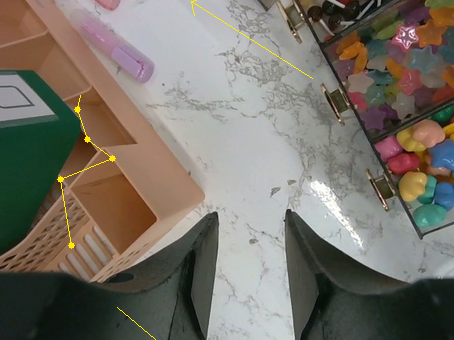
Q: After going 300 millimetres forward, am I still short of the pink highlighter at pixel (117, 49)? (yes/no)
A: No
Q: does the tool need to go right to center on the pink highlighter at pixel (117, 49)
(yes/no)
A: No
